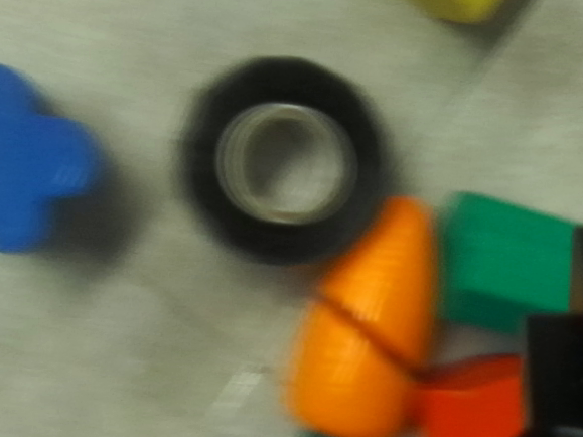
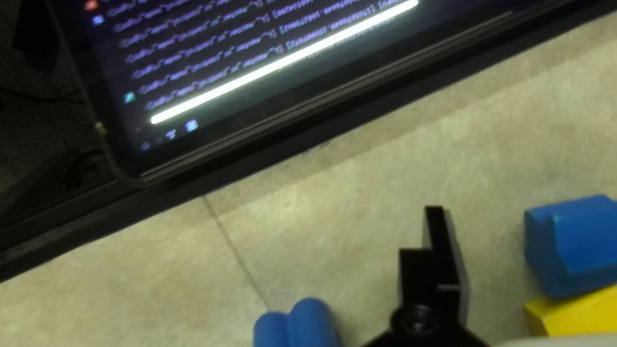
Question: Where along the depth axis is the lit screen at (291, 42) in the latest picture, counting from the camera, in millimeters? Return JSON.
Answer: {"value_mm": 202}

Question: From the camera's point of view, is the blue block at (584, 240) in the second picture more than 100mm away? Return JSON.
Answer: {"value": true}

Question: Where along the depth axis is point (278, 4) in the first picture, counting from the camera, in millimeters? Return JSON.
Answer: {"value_mm": 317}

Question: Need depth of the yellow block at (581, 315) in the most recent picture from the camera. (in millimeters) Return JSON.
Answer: {"value_mm": 232}

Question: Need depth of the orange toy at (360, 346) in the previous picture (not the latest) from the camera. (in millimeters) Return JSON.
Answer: {"value_mm": 290}

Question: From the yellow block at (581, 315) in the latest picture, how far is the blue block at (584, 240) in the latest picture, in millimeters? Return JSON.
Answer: {"value_mm": 43}

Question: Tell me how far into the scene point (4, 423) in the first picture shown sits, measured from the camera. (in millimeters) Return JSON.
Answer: {"value_mm": 310}

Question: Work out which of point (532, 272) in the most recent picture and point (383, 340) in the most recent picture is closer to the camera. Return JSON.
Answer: {"value": "point (383, 340) in the most recent picture"}

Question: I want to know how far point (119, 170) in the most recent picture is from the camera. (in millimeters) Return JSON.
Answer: {"value_mm": 203}

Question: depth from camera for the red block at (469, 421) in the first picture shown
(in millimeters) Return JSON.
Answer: {"value_mm": 298}

